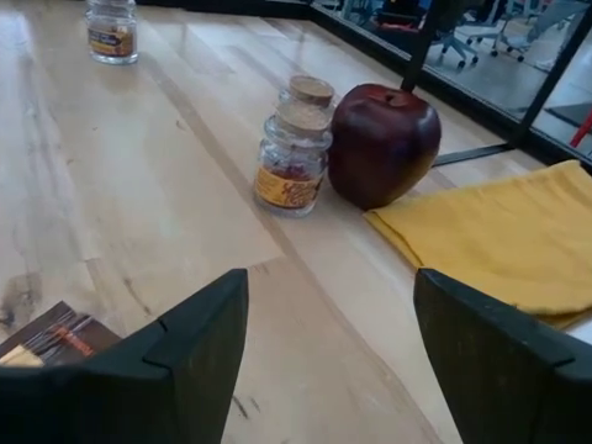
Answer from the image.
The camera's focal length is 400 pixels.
Seen from the camera, does the jar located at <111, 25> have to move closer or farther to get over to the dark red apple?
Answer:
closer
Someone wants to drag the yellow cloth located at <534, 236> to the dark red apple. Do they drag it right or left in the picture?
Answer:
left
The yellow cloth located at <534, 236> stays put; if you carried the cork stopper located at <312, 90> there, would you move it right or left across the image?
Answer:
right
right or left: where does the jar have to go to get to the cork stopper?
Answer:
right
Would the gripper's fingertips be past the yellow cloth located at <534, 236> after a 14 in push forward?
Answer:
yes
Looking at the frame, which way is the yellow cloth located at <534, 236> from the cork stopper, up or down?
Answer:
down
Moving the yellow cloth located at <534, 236> toward the dark red apple: up or down, as seen in the picture?
Answer:
up
